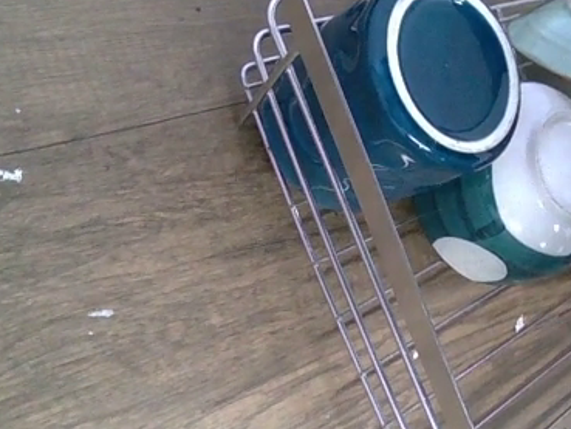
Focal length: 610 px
The spot at pixel (364, 353) is at a depth of 326 mm.
The spot at pixel (465, 58) is at a depth of 244 mm.
The spot at pixel (509, 304) is at a depth of 380 mm.
The spot at pixel (194, 247) is at a depth of 297 mm.
The spot at pixel (500, 65) is at a depth of 250 mm.
The spot at pixel (186, 144) is at a depth of 306 mm.
The segment joining the spot at pixel (194, 247) and the spot at pixel (364, 353) has a length of 110 mm.
Along the camera's viewing axis, the spot at pixel (186, 259) is 294 mm out.
